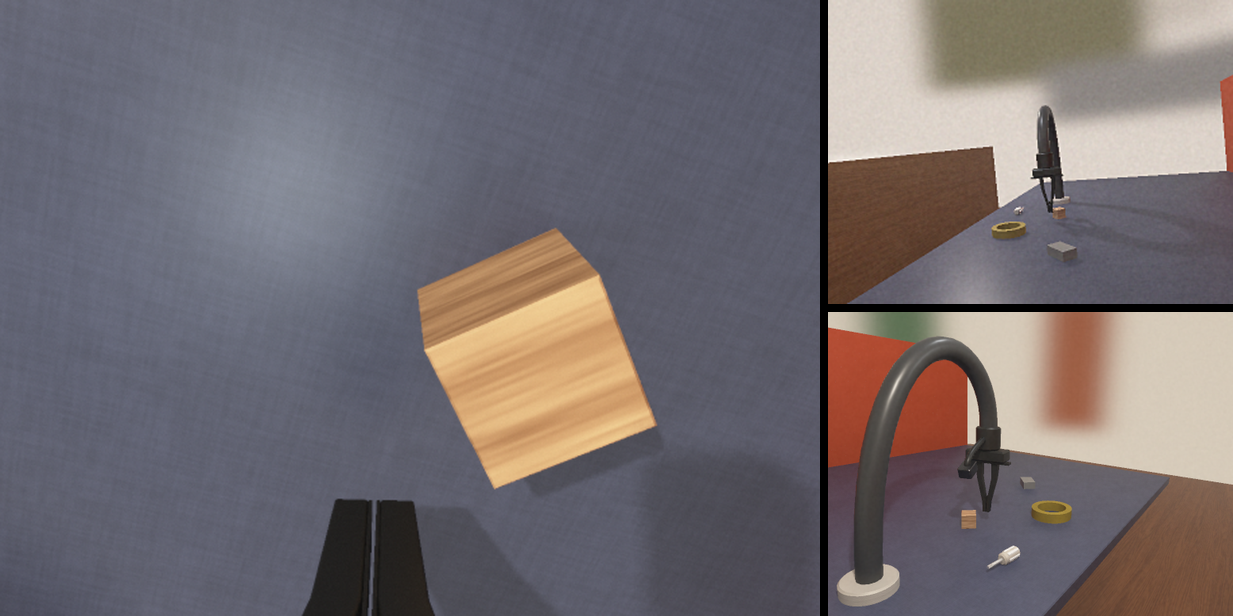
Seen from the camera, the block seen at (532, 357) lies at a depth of 5 inches.
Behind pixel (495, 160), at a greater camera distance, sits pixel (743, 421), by 1 inch.
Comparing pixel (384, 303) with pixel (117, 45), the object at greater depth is pixel (384, 303).
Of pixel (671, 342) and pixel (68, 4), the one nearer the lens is pixel (68, 4).
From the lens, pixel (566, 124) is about 6 inches away.
